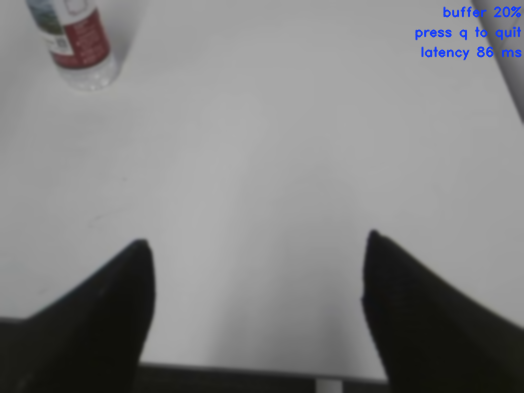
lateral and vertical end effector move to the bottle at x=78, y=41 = left by 7.0 inches and up by 1.3 inches
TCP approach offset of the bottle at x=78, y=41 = 13.4 inches
